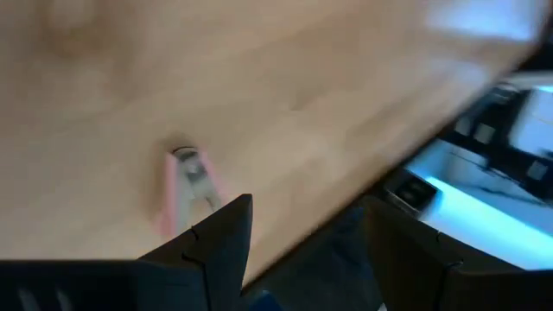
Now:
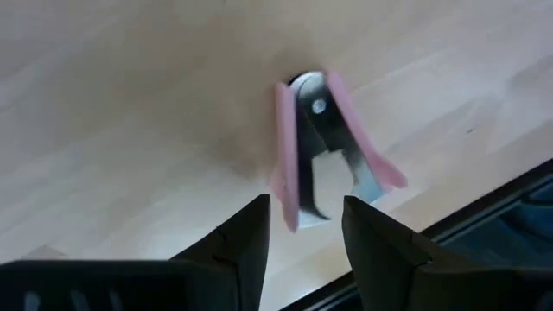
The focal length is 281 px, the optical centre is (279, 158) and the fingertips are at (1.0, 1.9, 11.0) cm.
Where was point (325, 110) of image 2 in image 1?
[197, 172]
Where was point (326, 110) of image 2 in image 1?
[198, 172]
